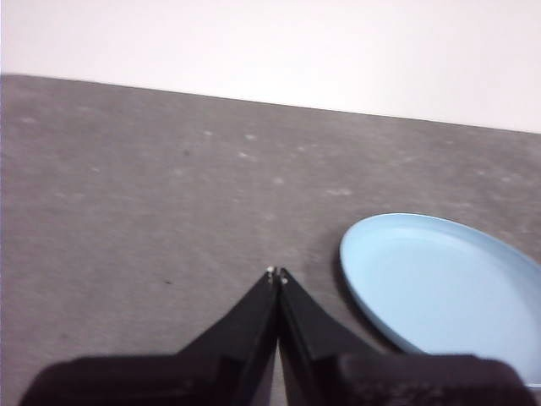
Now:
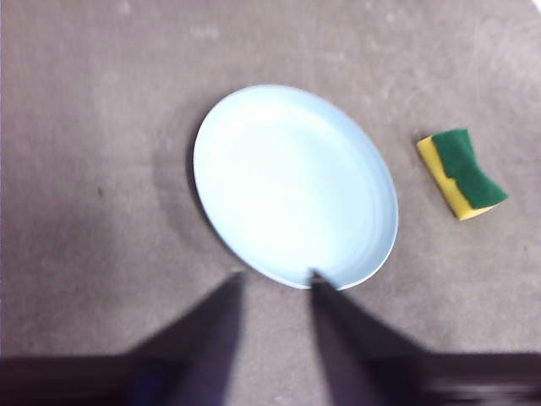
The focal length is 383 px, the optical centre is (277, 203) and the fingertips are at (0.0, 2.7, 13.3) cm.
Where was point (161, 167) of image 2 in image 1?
[311, 274]
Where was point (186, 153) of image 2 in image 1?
[332, 265]
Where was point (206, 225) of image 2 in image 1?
[359, 320]
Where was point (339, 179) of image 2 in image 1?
[498, 292]
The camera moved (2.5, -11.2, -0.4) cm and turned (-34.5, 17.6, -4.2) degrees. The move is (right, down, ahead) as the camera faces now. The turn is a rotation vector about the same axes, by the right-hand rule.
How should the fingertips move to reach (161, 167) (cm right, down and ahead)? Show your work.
Match in image 1: (311, 274)
Lens distortion: small
Without the rotation = (311, 274) rotated by (34.5, -17.6, 4.2) degrees = (190, 27)
Shift in y = 27 - 167 = -140 px
Pixels from centre = 27 - 203 = -176 px
Depth = (focal length * move down - pixels from centre * move ahead) / shift = (383 * (-11.2) - (-176) * (-0.4)) / (-140) = (-4289.6 - 70.4) / (-140) = -4360 / (-140) = 31.1 cm
Right of the camera = (x - centre x) * depth / focal length = (161 - 277) * 31.1 / 383 = -9.4 cm
Down from the camera = (y - centre y) * depth / focal length = (167 - 203) * 31.1 / 383 = -2.9 cm
Offset = (right, down, depth) - fingertips = (-9.4, -2.9, 31.1) - (0.0, 2.7, 13.3) = (-9.4, -5.6, 17.8) cm
Between the fingers? no
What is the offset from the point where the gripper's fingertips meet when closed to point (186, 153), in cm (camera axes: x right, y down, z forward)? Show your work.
Match in image 1: (332, 265)
Lens distortion: small
Without the rotation = (332, 265) rotated by (34.5, -17.6, 4.2) degrees = (213, 19)
Shift in y = 19 - 153 = -134 px
Pixels from centre = 19 - 203 = -184 px
Depth = (focal length * move down - pixels from centre * move ahead) / shift = (383 * (-11.2) - (-184) * (-0.4)) / (-134) = (-4289.6 - 73.6) / (-134) = -4363.2 / (-134) = 32.6 cm
Right of the camera = (x - centre x) * depth / focal length = (186 - 277) * 32.6 / 383 = -7.7 cm
Down from the camera = (y - centre y) * depth / focal length = (153 - 203) * 32.6 / 383 = -4.3 cm
Offset = (right, down, depth) - fingertips = (-7.7, -4.3, 32.6) - (0.0, 2.7, 13.3) = (-7.7, -7.0, 19.3) cm
Between the fingers? no
